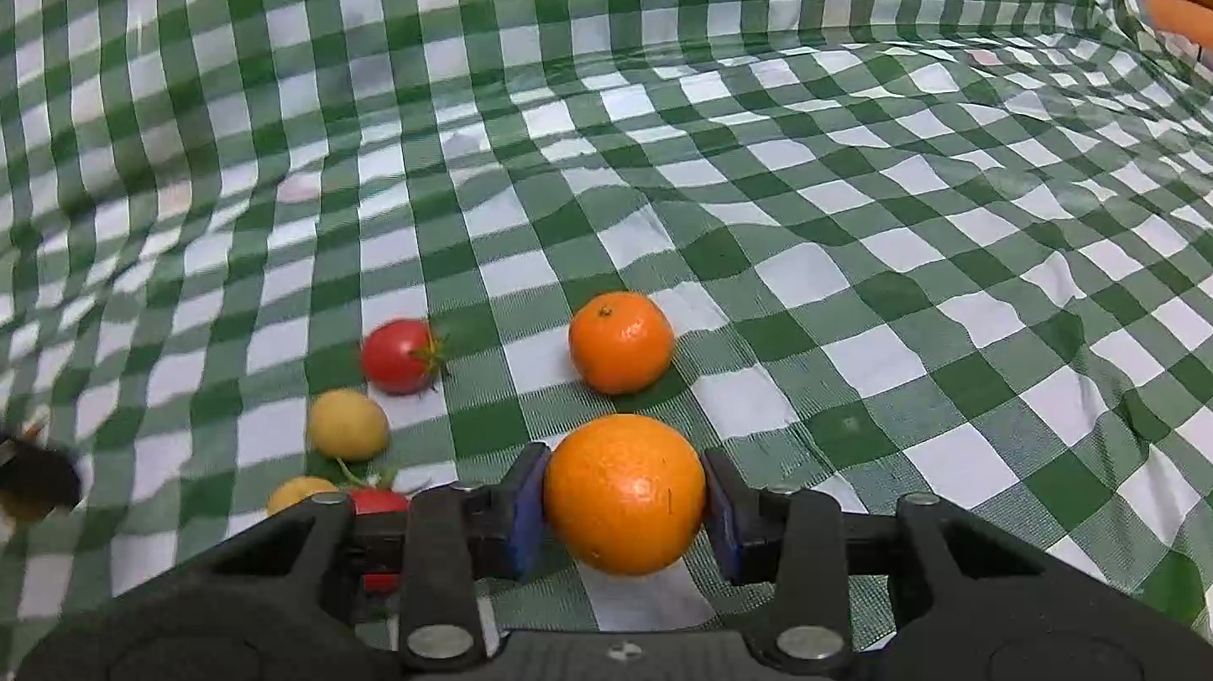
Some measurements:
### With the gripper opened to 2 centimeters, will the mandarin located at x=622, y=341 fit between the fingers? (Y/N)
N

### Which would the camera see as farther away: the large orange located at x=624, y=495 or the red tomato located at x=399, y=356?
the red tomato

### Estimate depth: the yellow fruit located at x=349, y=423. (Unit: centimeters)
20.9 centimeters

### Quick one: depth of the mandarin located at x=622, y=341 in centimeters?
22.3 centimeters

